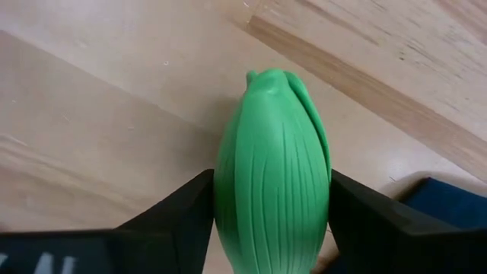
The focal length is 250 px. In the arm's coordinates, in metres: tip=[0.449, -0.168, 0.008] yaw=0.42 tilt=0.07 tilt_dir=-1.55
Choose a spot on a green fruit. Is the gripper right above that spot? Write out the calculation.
Green fruit: at (273, 183)
Spot straight below the gripper: (272, 179)
Error right in the image ≈ -0.002 m
Error up in the image ≈ 0.015 m
Image right, in the arm's axes = (cos(yaw), sin(yaw)) = (cos(0.42), sin(0.42)) = (0.913, 0.408)
Image up, in the arm's axes = (-sin(yaw), cos(yaw)) = (-0.408, 0.913)
Move = error right × image right + error up × image up = -0.002 × (0.913, 0.408) + 0.015 × (-0.408, 0.913) = (-0.008, 0.013) m
Target = tip + move = (0.449, -0.168) + (-0.008, 0.013) = (0.441, -0.155) m
Length of the move = √((-0.008)² + 0.013²) = 0.015 m
Lined up (within 0.02 m)? 0.015 < 0.02, so yes
